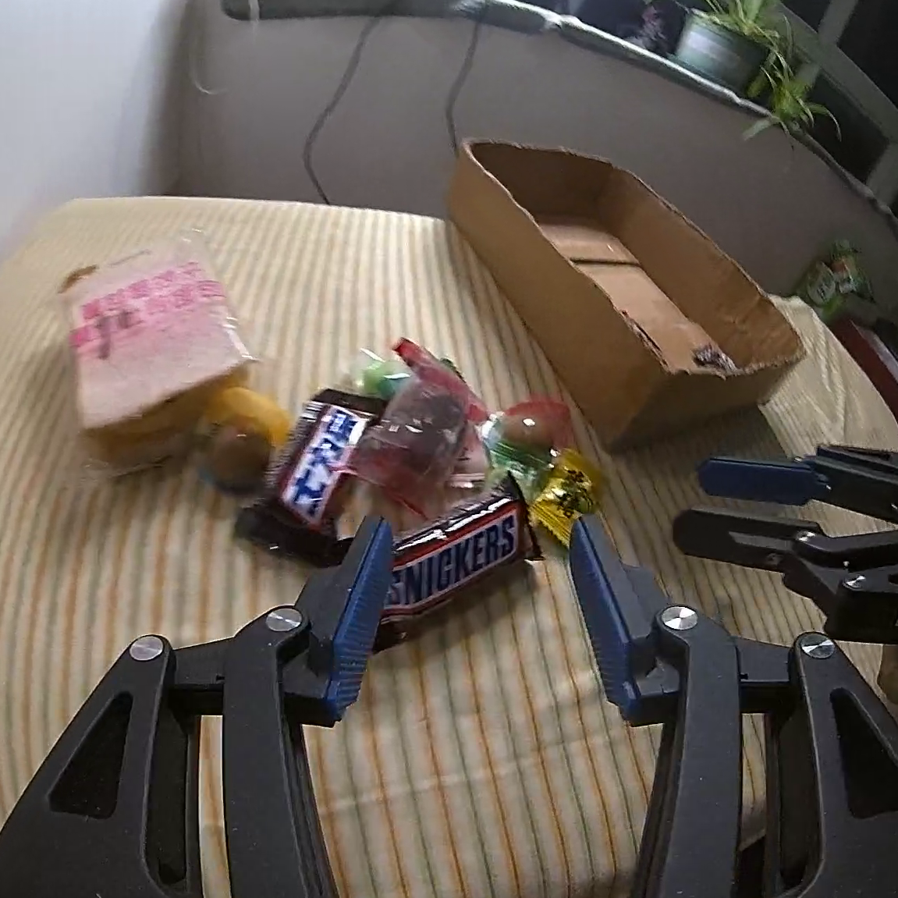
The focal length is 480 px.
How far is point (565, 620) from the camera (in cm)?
17.5
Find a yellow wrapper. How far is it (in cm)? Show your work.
Location: (571, 489)
Edge pixels: (546, 479), (590, 513)
Span in pixels = √((590 − 546)² + (513 − 479)²) = 56 px
Physical span ≈ 2.5 cm
Distance = focal length × physical span / span in pixels = 480 × 2.5 / 56 = 21.4 cm
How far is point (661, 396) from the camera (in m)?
0.216
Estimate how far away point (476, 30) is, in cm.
47.0
